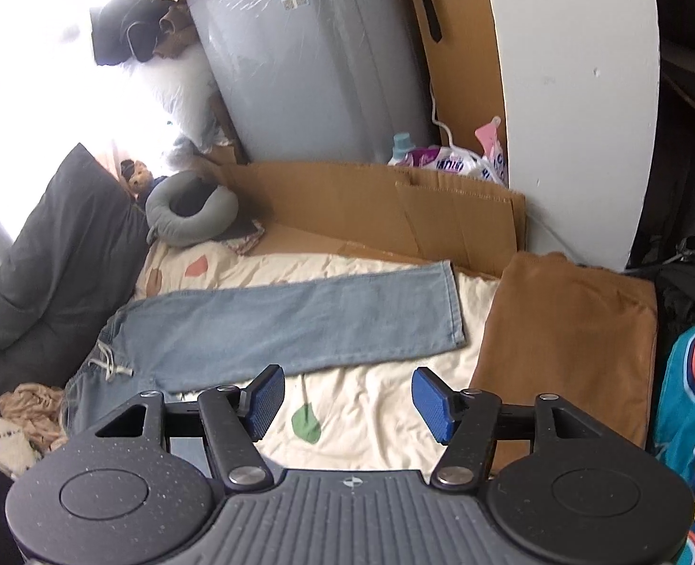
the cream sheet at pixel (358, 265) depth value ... 83.2 cm
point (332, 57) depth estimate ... 64.1 cm
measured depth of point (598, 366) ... 38.9 cm
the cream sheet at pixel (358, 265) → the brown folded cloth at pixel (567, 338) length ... 51.3 cm
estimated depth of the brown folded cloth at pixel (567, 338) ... 42.0 cm
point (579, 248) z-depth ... 54.2 cm
